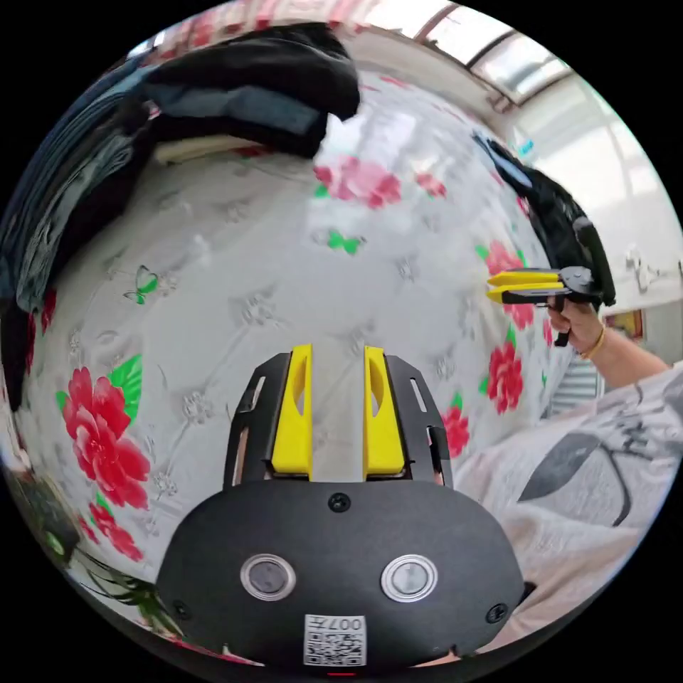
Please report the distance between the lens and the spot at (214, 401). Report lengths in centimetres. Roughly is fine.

16 centimetres

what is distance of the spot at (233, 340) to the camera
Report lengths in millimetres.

176 millimetres

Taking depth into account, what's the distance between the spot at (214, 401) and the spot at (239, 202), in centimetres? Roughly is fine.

23 centimetres

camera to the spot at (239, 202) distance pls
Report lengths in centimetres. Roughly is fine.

19 centimetres

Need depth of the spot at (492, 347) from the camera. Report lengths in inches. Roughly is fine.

11 inches

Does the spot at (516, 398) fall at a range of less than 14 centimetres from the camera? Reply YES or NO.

NO

